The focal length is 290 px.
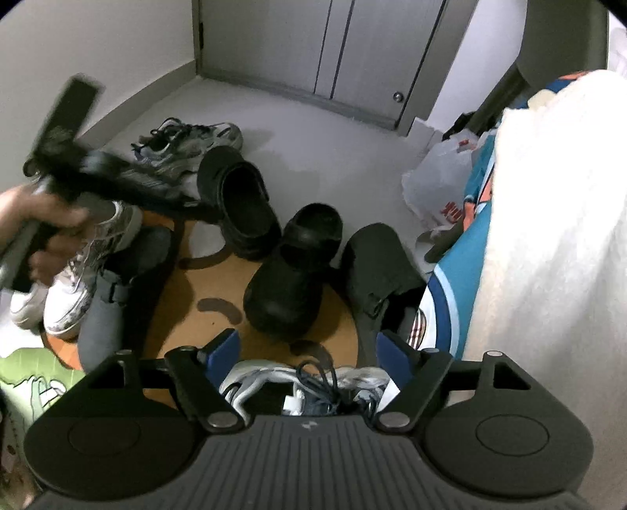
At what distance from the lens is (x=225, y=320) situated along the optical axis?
43.0 centimetres

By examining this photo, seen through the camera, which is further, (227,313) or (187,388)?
(227,313)

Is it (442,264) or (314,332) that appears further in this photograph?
(314,332)

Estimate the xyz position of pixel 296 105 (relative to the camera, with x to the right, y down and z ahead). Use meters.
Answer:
(-0.049, -0.468, 0.756)

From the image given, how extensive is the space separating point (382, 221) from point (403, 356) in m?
0.50

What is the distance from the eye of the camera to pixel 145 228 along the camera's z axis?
0.45 m

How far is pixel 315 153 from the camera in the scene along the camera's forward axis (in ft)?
2.14

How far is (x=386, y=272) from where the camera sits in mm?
416

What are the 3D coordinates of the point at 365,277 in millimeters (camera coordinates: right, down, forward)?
(76, 17, 421)

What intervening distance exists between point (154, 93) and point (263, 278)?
0.73m

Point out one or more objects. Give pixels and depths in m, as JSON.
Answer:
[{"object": "white plastic bag", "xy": [439, 184], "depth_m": 0.491}, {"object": "dark slipper", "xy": [376, 263], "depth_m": 0.428}, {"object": "round orange mat", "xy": [212, 283], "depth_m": 0.457}, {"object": "grey running shoe", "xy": [184, 145], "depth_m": 0.502}]

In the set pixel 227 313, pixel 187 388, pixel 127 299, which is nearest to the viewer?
pixel 187 388

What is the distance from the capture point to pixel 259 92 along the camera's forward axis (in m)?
0.78

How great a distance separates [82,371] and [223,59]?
93.7cm

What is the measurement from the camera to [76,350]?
1.149 feet

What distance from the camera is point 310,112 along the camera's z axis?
29.16 inches

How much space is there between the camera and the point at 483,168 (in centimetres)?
24.2

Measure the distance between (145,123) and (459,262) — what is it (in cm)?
84.6
